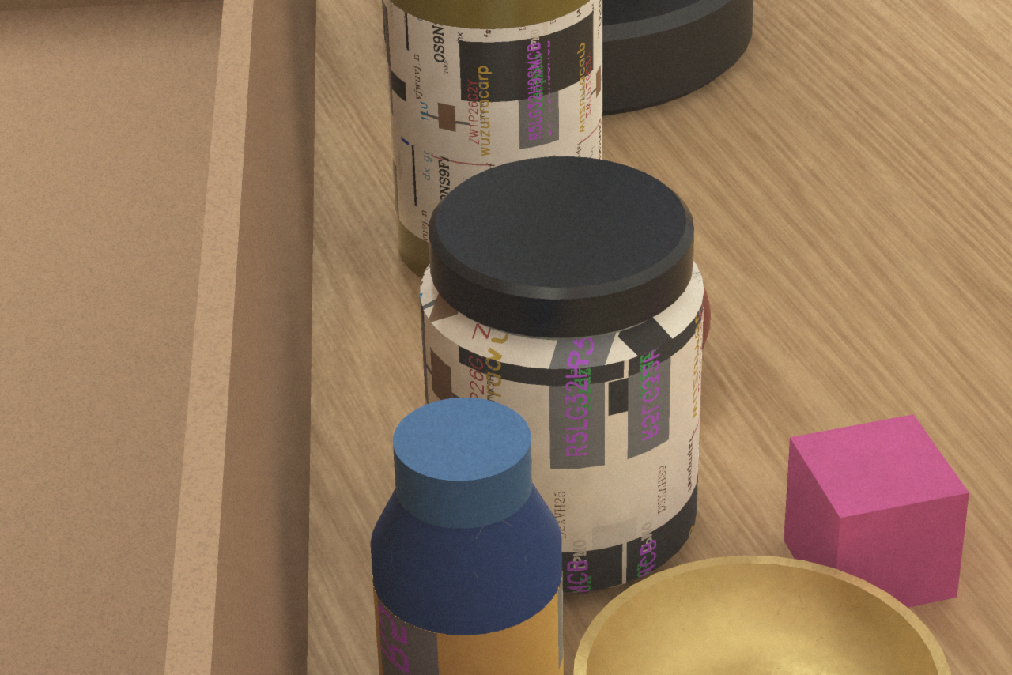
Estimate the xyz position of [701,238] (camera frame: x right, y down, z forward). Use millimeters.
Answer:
(63, -32, 741)

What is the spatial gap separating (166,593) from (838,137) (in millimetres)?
310

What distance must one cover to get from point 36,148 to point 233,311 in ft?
1.33

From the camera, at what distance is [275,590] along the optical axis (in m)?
0.48

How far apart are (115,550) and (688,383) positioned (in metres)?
0.16

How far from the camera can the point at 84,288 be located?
71.9 cm

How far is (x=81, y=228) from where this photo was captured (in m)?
0.75

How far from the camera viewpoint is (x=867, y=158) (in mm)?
780

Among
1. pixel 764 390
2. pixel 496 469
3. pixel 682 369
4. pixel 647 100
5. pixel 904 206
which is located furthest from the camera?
pixel 647 100

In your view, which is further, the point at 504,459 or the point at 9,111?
the point at 9,111

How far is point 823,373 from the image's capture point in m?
0.68

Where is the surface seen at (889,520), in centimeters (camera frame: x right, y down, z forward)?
(9.5, 4.5, 57.4)

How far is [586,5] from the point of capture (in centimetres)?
67.6

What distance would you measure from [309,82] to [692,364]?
25.3 cm

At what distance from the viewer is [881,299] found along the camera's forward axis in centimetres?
70.9

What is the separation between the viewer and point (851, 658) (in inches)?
22.25

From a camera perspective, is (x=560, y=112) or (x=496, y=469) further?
(x=560, y=112)
